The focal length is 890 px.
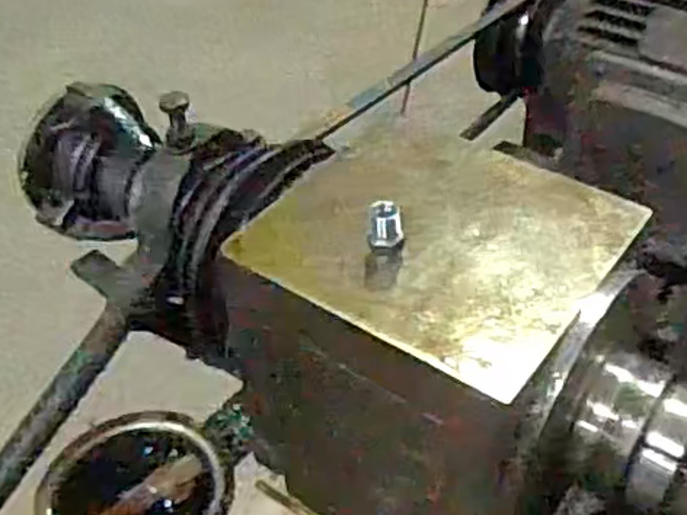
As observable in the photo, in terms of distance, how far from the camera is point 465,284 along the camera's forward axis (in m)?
0.421

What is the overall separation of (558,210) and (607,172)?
0.655 feet

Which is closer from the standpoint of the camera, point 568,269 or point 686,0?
point 568,269

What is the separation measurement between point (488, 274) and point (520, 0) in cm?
41.6

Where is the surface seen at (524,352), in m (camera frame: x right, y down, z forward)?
(0.082, 0.043, 0.396)

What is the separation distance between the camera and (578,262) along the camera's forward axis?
43.2 centimetres

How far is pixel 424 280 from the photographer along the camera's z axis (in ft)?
1.394

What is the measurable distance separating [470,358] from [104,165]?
32.3 centimetres

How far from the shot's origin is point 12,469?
47.0 centimetres

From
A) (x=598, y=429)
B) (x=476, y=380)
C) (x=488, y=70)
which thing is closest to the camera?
(x=476, y=380)

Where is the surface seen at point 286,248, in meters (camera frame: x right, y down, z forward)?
(-0.029, -0.005, 0.447)

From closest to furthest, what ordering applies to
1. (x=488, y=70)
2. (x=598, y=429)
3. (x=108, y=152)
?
(x=598, y=429)
(x=108, y=152)
(x=488, y=70)

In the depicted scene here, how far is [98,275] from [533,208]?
0.940 feet

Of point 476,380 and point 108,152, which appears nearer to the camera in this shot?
point 476,380

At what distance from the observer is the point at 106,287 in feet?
1.920

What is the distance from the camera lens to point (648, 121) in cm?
61.8

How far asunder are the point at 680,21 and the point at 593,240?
297 millimetres

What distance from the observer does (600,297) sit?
16.61 inches

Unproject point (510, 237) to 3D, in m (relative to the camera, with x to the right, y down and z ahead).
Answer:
(0.084, -0.010, 0.443)

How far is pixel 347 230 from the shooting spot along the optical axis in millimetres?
456

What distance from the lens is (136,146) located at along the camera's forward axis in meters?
0.610

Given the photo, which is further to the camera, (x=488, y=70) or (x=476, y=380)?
(x=488, y=70)

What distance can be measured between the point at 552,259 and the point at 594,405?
0.244 feet
